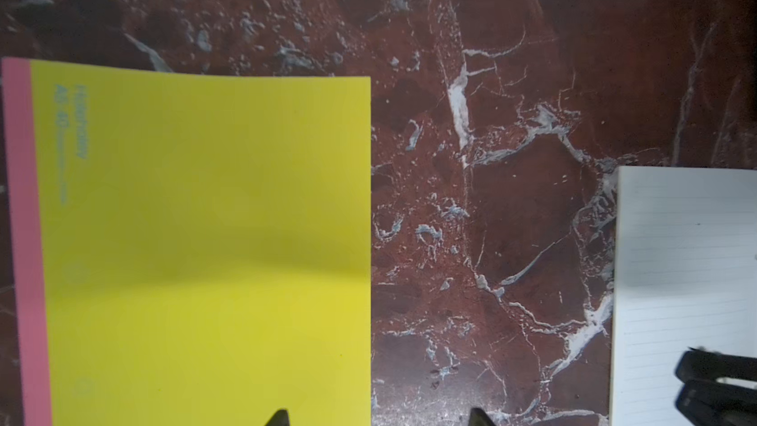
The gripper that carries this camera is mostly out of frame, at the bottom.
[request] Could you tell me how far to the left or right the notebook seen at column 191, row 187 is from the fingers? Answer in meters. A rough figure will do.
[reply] Estimate: 0.09 meters to the left.
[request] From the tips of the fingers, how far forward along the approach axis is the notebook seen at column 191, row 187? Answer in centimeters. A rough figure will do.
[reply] 8 centimeters in the pointing direction.
